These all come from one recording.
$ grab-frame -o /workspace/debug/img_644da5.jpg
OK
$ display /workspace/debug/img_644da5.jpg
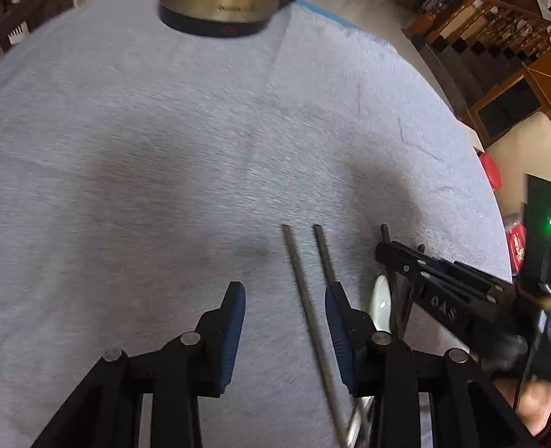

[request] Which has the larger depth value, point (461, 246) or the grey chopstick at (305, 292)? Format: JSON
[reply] {"value": "point (461, 246)"}
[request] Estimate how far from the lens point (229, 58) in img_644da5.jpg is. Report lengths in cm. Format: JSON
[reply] {"value_cm": 23.9}
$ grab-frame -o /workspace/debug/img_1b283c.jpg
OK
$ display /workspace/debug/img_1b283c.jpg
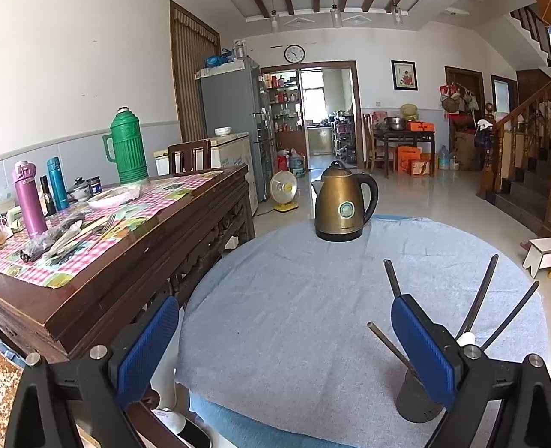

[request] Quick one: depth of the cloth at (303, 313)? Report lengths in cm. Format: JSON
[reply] {"value_cm": 51.7}
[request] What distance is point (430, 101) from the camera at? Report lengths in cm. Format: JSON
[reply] {"value_cm": 393.0}
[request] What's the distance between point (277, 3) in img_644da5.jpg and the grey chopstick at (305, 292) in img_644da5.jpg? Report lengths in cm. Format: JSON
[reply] {"value_cm": 35.0}
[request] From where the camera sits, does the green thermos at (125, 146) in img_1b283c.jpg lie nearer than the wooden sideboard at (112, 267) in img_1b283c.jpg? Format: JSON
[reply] {"value": false}
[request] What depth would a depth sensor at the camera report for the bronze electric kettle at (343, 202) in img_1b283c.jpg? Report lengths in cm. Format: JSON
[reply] {"value_cm": 76.0}
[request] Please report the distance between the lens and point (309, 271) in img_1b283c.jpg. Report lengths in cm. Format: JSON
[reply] {"value_cm": 65.8}
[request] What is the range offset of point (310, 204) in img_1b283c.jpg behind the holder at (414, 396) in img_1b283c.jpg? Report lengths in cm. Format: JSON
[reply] {"value_cm": 276.8}
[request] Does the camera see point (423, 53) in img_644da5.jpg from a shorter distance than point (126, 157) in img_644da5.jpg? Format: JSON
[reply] {"value": false}
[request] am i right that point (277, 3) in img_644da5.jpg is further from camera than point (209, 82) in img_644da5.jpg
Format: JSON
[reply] {"value": true}
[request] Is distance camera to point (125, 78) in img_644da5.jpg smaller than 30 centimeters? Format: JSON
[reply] {"value": true}
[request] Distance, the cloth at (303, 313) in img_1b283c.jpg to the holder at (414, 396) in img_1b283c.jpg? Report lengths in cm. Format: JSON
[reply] {"value_cm": 30.1}
